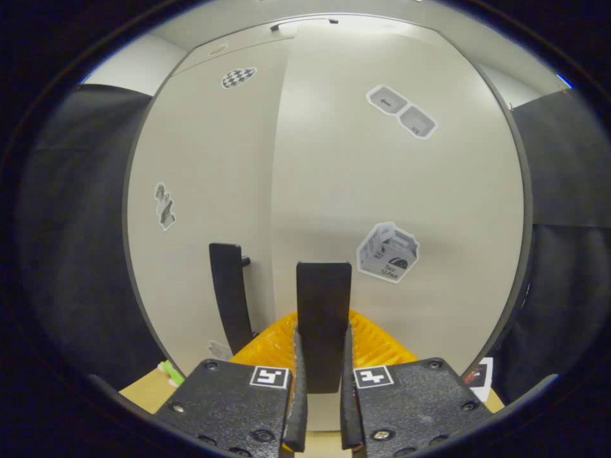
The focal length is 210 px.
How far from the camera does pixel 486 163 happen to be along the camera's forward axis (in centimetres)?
13.2

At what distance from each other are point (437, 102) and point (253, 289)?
283 millimetres

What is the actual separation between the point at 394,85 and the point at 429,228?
0.530 ft

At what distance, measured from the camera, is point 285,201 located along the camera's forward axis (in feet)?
0.536

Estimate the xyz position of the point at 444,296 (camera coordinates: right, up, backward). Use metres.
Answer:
(0.131, -0.072, -0.152)

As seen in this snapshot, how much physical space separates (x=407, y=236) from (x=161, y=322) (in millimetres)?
348

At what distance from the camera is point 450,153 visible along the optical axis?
141 mm

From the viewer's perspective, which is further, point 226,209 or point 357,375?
point 226,209

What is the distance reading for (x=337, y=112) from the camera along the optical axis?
6.01 inches

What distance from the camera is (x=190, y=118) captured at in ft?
0.618

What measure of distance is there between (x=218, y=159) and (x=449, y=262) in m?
0.248

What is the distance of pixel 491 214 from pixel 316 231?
0.172 meters

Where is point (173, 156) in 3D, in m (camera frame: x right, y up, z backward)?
(-0.159, 0.098, -0.194)

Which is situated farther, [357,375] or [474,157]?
[474,157]

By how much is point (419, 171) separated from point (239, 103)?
0.658ft

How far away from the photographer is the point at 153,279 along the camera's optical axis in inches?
8.39

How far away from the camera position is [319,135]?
15.6cm

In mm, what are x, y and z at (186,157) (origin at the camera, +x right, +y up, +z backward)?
(-137, 91, -191)

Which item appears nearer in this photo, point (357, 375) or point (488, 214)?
point (357, 375)

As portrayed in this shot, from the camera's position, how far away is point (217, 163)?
7.26 inches

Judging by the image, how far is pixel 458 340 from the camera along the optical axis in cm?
15.0
